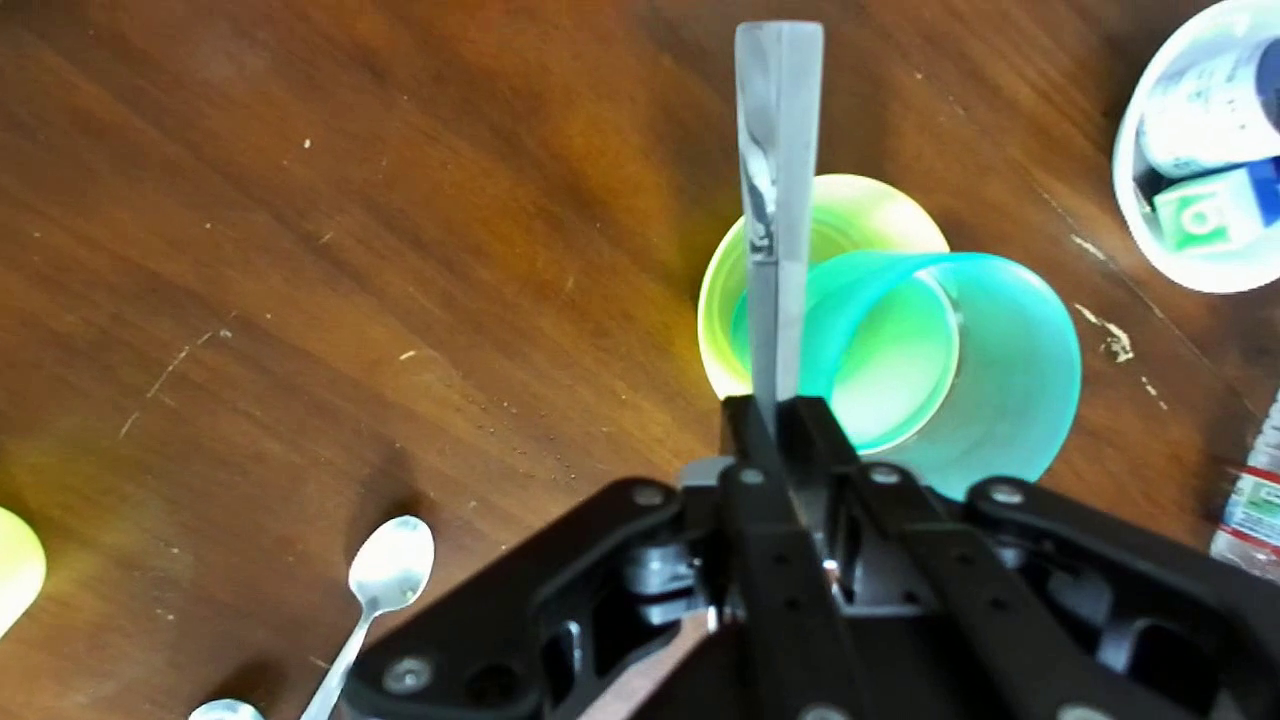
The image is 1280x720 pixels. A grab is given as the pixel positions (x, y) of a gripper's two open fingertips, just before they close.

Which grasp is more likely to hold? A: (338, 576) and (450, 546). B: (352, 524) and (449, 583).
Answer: B

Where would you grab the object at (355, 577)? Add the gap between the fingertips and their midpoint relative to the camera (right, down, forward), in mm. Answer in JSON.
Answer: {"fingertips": [[360, 518], [427, 601]], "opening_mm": 53, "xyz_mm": [-119, 93, 350]}

